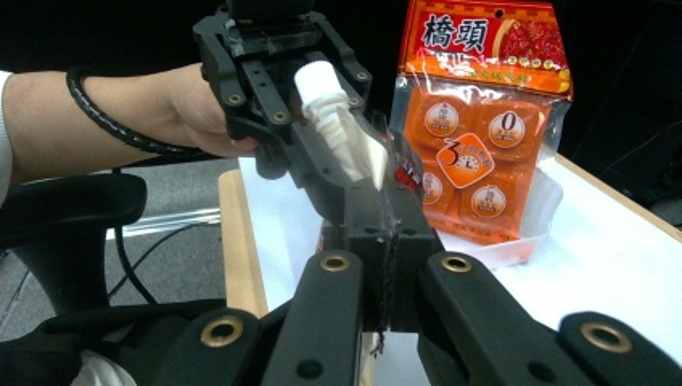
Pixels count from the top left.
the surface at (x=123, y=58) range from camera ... 1065 millimeters
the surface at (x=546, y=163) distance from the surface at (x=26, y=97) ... 511 millimeters
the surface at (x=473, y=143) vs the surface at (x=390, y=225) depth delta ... 291 millimeters
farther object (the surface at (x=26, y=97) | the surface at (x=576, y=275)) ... The surface at (x=576, y=275)
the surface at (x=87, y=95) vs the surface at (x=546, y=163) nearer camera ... The surface at (x=87, y=95)
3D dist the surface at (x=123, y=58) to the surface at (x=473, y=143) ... 1121 millimeters
